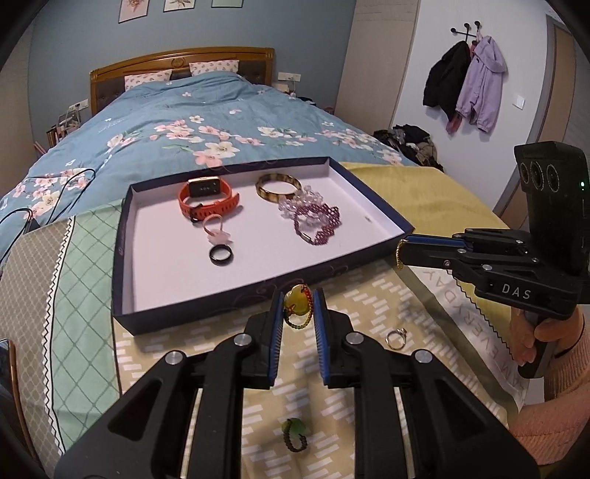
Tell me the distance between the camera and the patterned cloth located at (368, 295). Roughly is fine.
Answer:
The patterned cloth located at (368, 295) sits about 200 millimetres away.
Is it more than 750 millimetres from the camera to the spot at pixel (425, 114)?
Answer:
Yes
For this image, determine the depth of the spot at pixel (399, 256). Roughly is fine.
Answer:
I'd say 162 millimetres.
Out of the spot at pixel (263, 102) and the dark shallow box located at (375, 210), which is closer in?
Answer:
The dark shallow box located at (375, 210), it seems.
